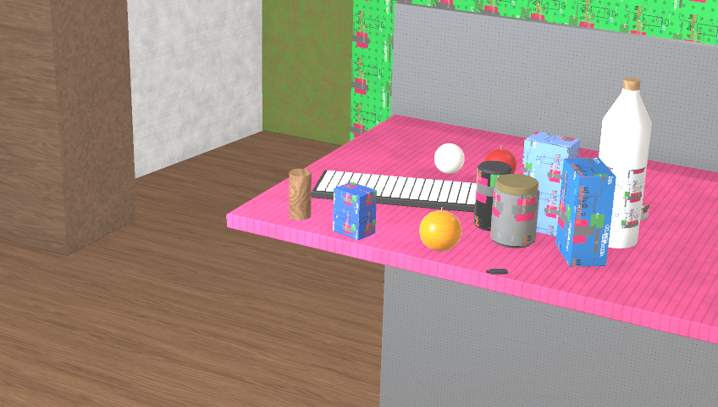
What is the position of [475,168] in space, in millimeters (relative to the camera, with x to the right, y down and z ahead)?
(253, -77, 2610)

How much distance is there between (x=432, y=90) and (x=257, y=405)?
1.05 metres

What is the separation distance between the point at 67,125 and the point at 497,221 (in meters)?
2.26

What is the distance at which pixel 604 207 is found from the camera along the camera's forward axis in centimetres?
210.7

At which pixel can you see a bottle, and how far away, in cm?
(626, 160), 216.3 cm

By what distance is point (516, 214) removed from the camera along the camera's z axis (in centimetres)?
218.4

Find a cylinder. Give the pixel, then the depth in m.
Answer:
(300, 194), 2.292 m

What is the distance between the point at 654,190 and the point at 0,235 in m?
2.64

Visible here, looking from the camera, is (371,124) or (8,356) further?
(371,124)

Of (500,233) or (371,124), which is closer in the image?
(500,233)

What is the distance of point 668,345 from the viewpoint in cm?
281.5

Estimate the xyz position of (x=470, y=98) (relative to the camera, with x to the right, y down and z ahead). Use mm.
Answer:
(264, -248, 2848)

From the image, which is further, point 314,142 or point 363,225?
point 314,142

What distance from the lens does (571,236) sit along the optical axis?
2.13m

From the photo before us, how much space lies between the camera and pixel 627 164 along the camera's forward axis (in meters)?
2.17

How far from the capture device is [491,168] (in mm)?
2255

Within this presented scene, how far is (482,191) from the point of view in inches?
89.09

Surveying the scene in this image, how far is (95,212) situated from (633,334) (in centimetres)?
217.8

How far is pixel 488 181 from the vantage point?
2.25m
